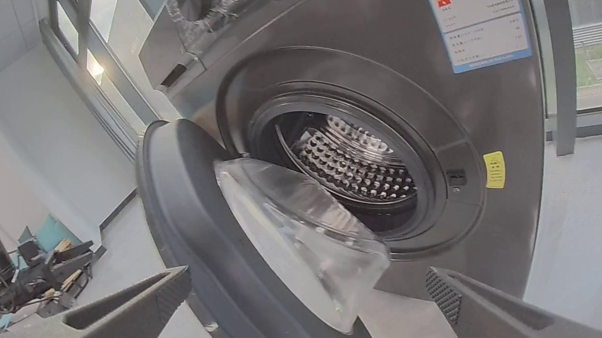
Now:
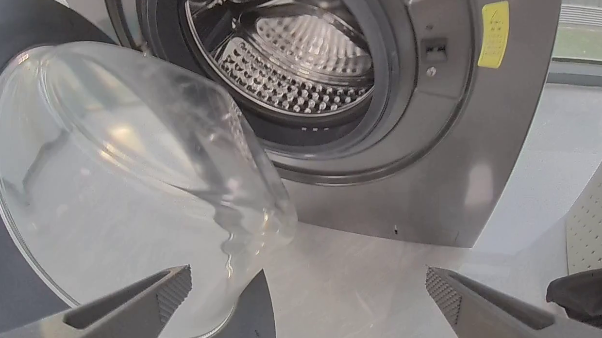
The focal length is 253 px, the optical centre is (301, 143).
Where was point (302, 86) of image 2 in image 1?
[366, 177]
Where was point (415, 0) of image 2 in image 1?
[439, 149]
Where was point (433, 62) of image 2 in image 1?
[456, 184]
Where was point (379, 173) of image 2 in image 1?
[430, 252]
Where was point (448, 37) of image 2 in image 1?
[464, 169]
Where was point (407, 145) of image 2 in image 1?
[448, 233]
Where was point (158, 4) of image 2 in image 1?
[260, 132]
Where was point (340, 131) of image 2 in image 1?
[398, 220]
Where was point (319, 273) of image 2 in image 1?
[383, 332]
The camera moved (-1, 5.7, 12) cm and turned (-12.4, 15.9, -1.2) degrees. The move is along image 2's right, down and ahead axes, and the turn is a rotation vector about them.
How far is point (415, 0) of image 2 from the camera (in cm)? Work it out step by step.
Same point in image 1: (439, 149)
Lens distortion: too large to triangulate
Depth: about 16.4 cm
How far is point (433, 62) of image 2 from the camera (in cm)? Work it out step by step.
Same point in image 1: (456, 184)
Lens distortion: too large to triangulate
Depth: about 19.8 cm
